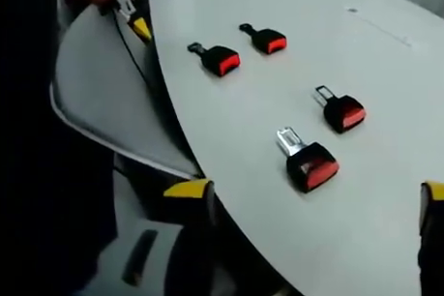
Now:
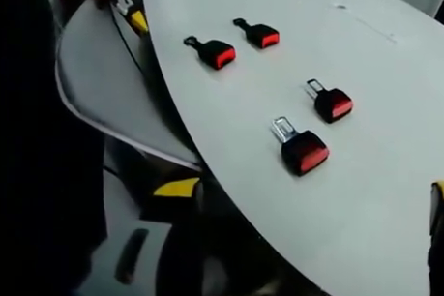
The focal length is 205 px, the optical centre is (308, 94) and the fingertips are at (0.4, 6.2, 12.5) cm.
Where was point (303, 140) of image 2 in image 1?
[310, 153]
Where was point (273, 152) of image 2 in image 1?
[277, 166]
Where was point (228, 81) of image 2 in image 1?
[232, 89]
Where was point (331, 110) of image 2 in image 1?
[342, 120]
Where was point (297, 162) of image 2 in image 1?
[303, 177]
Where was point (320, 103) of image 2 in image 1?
[330, 112]
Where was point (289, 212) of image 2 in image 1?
[293, 231]
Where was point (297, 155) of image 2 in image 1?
[303, 170]
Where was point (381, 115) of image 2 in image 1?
[395, 123]
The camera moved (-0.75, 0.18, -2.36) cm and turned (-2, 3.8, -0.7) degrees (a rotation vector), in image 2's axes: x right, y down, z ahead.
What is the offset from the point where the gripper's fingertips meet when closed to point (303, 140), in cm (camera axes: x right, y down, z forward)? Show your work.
In image 1: (310, 153)
Lens distortion: small
Without the rotation = (310, 153) rotated by (2, -3.8, 0.7) degrees = (296, 145)
Shift in x = 296 - 303 = -7 px, too small to triangulate
Estimated depth ≈ 25.7 cm
Right of the camera ≈ -0.6 cm
Down from the camera ≈ 6.0 cm
Offset = (right, down, depth) - fingertips = (-0.6, 6.0, 25.7) - (0.4, 6.2, 12.5) = (-1.0, -0.2, 13.2) cm
Is that point where the fingertips would close? no
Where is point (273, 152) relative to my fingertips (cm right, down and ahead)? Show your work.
In image 1: (277, 166)
Lens distortion: small
Without the rotation = (277, 166) rotated by (2, -3.8, 0.7) degrees = (263, 158)
Shift in x = 263 - 273 = -10 px
Pixels from centre = 263 - 308 = -45 px
Depth = (focal length × move right - pixels from centre × move ahead) / shift = (205 × (-0.75) - (-45) × (-2.36)) / (-10) = (-153.75 - 106.2) / (-10) = -259.95 / (-10) = 26.0 cm
Right of the camera ≈ -4.6 cm
Down from the camera ≈ 7.7 cm
Offset = (right, down, depth) - fingertips = (-4.6, 7.7, 26.0) - (0.4, 6.2, 12.5) = (-5.0, 1.5, 13.5) cm
Is that point where the fingertips would close? no
